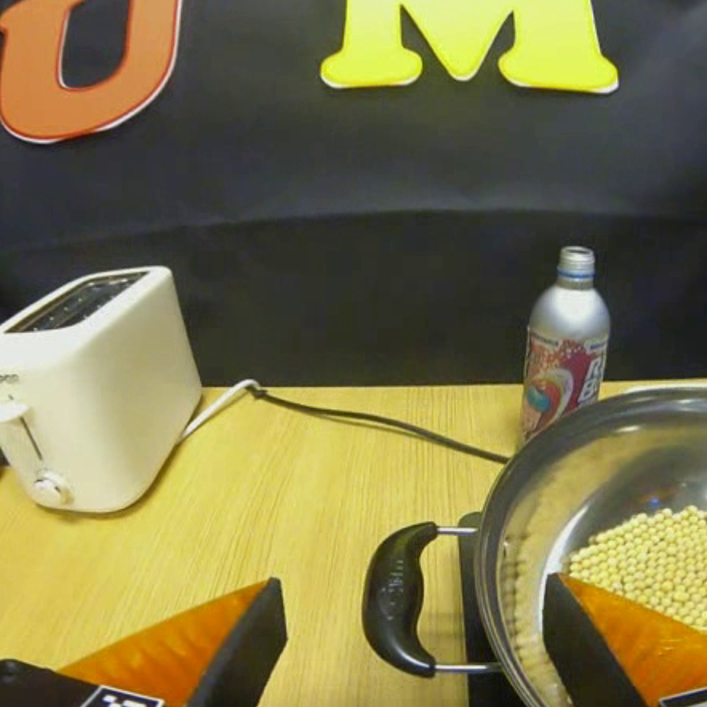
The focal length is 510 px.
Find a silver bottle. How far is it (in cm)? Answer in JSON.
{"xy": [567, 320], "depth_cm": 33.3}
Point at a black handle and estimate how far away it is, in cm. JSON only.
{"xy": [383, 603], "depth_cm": 14.6}
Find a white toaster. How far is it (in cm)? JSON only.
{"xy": [83, 376], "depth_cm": 28.8}
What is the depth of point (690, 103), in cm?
47.6
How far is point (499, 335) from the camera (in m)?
0.619
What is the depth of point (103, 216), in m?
0.500
